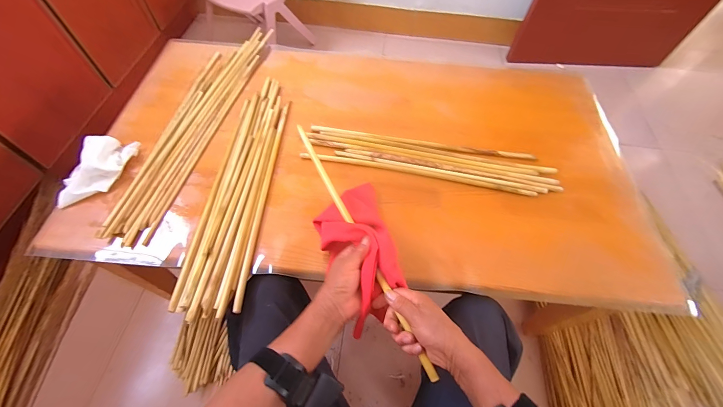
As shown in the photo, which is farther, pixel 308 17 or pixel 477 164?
pixel 308 17

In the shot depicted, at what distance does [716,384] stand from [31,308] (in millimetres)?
1752

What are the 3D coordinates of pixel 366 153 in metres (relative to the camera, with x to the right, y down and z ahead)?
(0.011, -0.100, 0.618)

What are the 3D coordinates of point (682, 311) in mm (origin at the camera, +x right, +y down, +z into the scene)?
(517, 173, 495)

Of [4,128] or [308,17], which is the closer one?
[4,128]

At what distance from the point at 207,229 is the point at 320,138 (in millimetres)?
276

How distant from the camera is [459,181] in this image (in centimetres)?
58.7

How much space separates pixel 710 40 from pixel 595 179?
1.63 meters

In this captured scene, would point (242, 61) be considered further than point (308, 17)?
No

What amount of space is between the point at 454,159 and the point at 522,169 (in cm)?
13.0

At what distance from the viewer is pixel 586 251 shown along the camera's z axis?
523mm

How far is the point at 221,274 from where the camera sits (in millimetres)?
480

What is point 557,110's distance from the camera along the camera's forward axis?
69.6 cm

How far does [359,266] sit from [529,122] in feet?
1.75

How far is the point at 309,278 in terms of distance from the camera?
1.711 ft

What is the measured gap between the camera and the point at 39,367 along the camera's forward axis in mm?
778

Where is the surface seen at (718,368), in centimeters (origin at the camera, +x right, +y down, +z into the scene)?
(88.2, 40.7, 75.9)

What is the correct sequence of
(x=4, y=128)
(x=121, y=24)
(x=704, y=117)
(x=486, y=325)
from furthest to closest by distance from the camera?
(x=704, y=117)
(x=121, y=24)
(x=4, y=128)
(x=486, y=325)

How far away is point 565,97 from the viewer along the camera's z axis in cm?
71.3

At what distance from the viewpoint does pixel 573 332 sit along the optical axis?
2.615ft

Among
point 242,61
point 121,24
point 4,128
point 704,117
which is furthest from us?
point 704,117

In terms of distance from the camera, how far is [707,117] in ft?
5.23

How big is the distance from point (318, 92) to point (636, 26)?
1.38 m
